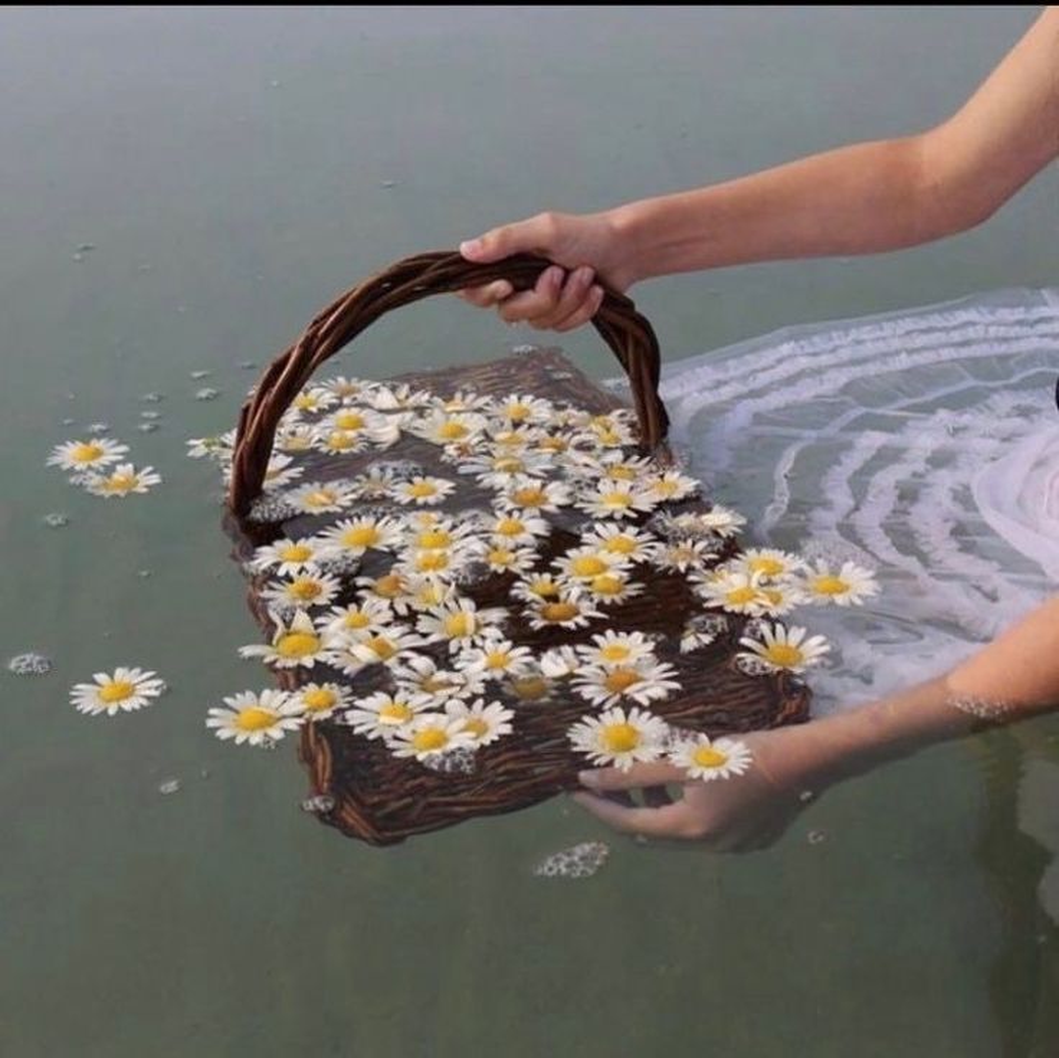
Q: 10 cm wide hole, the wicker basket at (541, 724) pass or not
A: No
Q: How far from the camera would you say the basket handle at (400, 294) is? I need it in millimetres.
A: 1885
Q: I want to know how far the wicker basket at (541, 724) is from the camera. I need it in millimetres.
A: 1726
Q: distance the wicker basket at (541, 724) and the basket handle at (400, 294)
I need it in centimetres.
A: 33.8
